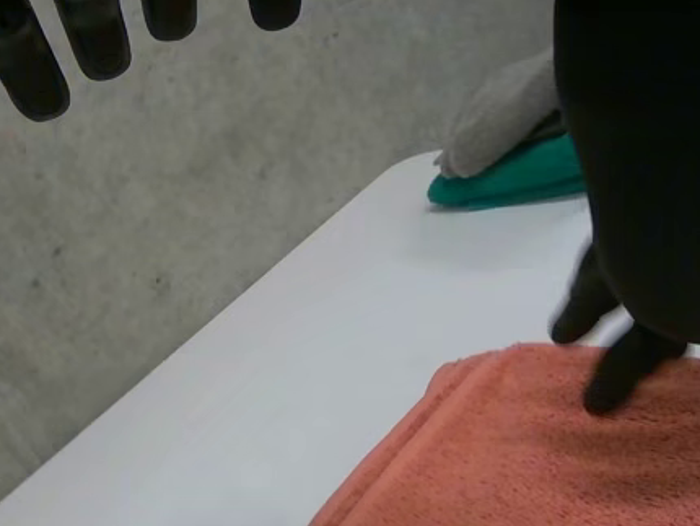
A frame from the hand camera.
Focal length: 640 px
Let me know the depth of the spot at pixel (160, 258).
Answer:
71.0 cm
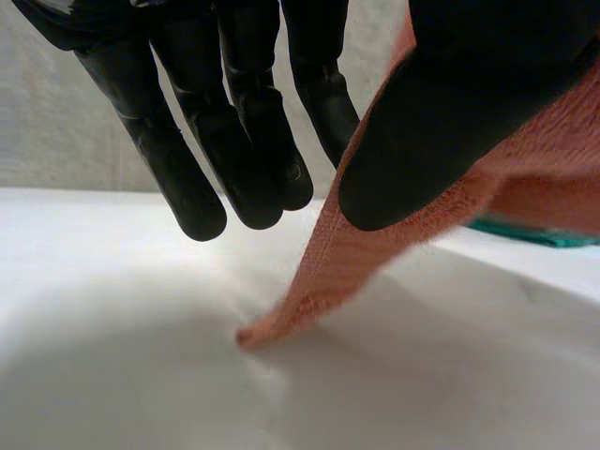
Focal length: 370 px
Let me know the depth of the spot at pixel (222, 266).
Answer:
24.2 cm
